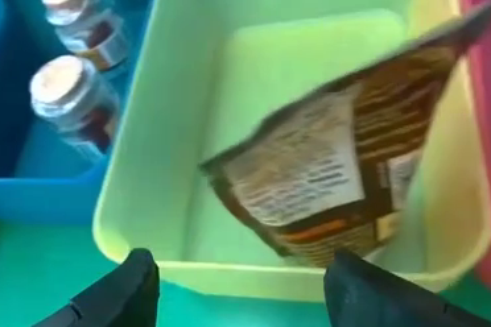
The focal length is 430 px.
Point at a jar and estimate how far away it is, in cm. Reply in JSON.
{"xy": [89, 25], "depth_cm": 26.1}
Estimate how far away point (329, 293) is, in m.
0.10
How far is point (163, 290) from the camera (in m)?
0.23
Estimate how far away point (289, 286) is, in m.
0.18
